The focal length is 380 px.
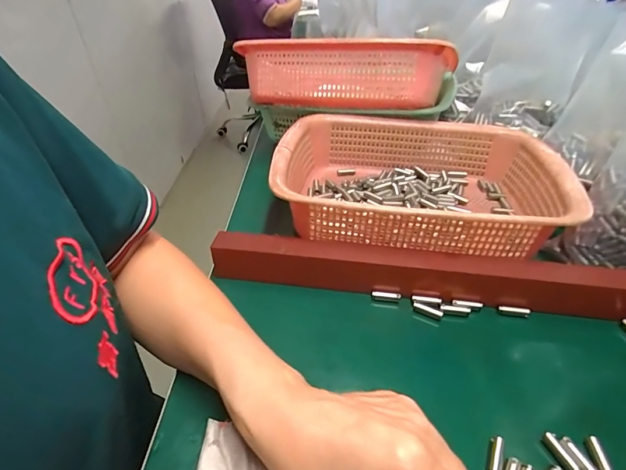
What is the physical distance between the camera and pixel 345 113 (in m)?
0.51

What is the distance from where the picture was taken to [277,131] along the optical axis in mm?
579

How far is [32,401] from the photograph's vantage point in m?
0.14

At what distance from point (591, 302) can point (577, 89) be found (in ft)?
0.85

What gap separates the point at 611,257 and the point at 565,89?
8.79 inches

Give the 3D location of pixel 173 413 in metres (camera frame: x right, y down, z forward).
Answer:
(-0.093, 0.120, 0.257)

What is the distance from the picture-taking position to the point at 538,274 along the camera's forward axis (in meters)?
0.32

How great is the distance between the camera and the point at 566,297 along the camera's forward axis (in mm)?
321

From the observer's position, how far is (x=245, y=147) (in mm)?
2401

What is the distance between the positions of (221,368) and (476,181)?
0.42 m

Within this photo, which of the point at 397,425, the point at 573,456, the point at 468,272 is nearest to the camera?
the point at 397,425

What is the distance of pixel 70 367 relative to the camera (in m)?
0.15

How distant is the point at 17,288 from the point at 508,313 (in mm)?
342

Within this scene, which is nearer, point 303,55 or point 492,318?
point 492,318

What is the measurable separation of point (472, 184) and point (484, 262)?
0.663 feet

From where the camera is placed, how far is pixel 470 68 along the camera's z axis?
604 mm

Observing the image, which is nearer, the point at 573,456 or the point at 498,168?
the point at 573,456

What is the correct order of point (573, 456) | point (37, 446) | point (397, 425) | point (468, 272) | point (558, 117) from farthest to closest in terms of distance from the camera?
1. point (558, 117)
2. point (468, 272)
3. point (573, 456)
4. point (397, 425)
5. point (37, 446)

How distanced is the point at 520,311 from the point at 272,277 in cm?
22.0

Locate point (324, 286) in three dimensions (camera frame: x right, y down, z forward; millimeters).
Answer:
(11, 47, 353)

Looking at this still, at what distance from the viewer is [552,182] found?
1.289 ft

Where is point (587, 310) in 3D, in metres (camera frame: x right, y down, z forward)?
(0.233, 0.064, 0.324)

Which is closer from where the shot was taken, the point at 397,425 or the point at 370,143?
the point at 397,425
